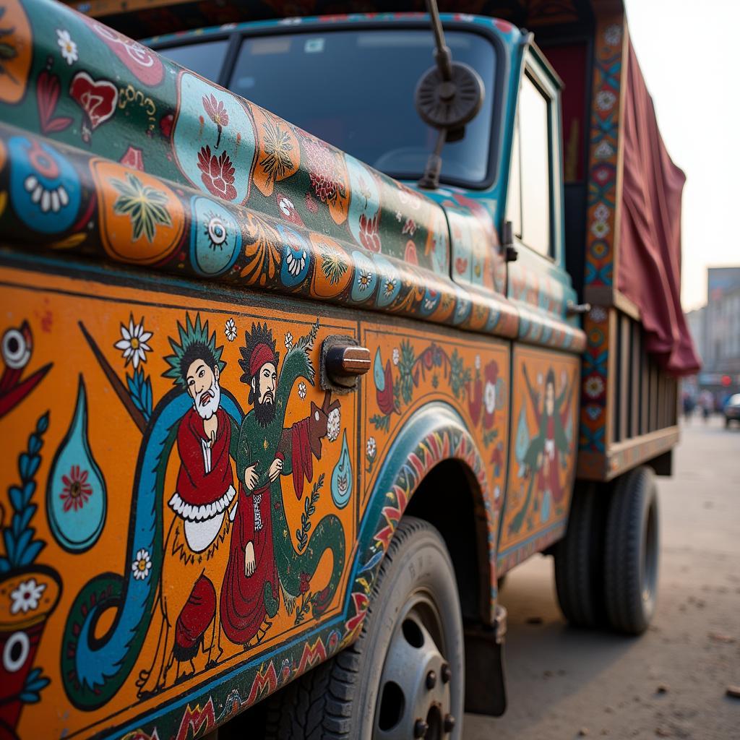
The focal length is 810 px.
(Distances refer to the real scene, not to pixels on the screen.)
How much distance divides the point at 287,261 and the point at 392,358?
49 cm

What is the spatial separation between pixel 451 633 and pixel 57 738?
1.26 metres

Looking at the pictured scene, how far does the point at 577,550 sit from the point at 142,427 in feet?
10.6

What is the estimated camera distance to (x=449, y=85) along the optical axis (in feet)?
6.84

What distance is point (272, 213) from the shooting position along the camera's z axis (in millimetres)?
1220

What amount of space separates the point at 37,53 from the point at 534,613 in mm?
4303

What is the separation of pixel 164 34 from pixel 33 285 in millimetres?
3220

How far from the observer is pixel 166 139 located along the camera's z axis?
40.6 inches

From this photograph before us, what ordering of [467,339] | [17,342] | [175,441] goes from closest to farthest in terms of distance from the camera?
[17,342], [175,441], [467,339]

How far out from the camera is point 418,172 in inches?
92.5

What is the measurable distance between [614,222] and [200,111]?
2608 millimetres

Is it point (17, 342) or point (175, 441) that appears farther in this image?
point (175, 441)

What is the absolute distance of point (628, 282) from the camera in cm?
360

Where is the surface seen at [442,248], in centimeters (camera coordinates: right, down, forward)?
(17, -28, 191)

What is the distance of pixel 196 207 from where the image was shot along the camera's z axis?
0.99 meters

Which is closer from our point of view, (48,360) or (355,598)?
(48,360)

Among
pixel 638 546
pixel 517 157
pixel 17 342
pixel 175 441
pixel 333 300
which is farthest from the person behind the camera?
pixel 638 546

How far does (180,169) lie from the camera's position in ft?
3.43

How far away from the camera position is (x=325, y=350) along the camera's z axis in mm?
1328

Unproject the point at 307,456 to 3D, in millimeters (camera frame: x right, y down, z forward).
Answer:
(-99, 137, 1289)

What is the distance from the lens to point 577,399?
3.21m

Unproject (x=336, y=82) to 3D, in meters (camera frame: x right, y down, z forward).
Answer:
(-0.11, -0.92, 2.61)
